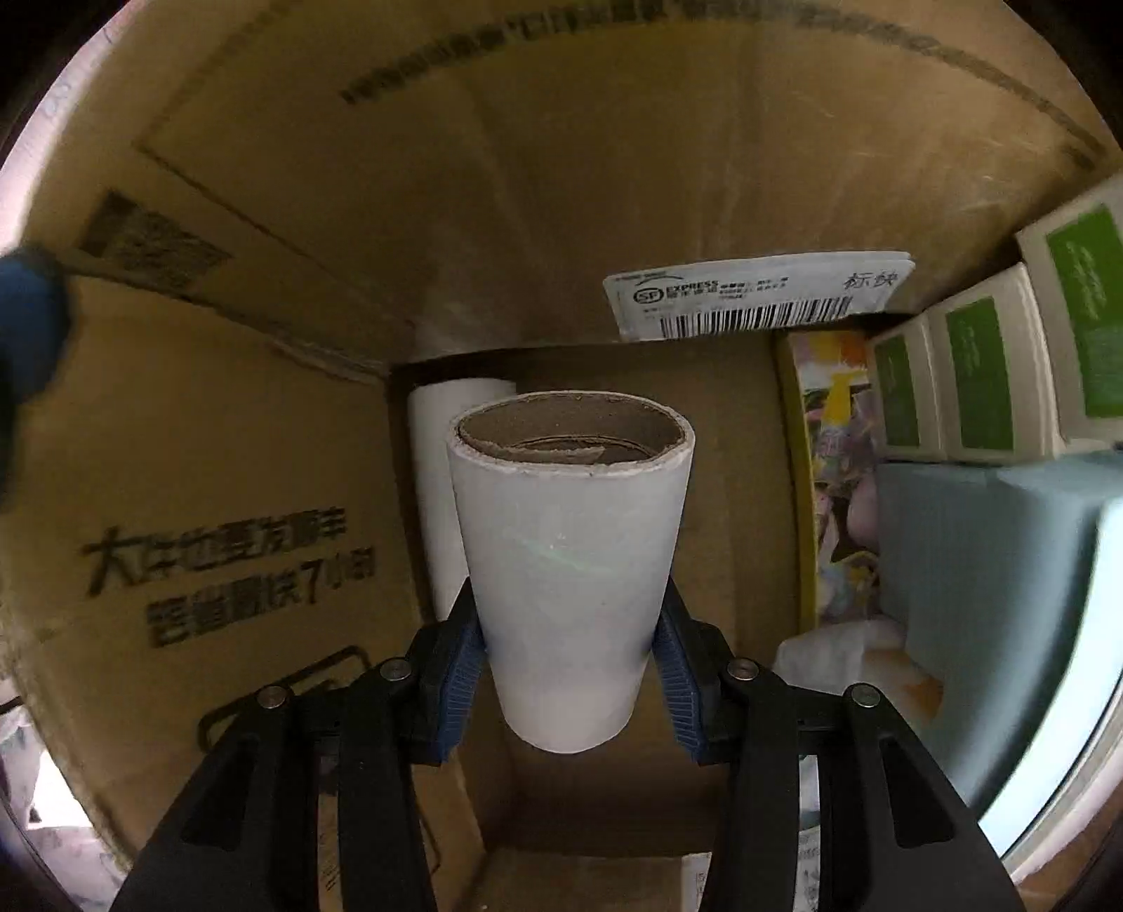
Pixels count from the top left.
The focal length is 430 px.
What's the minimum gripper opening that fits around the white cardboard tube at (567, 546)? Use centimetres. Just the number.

4.1

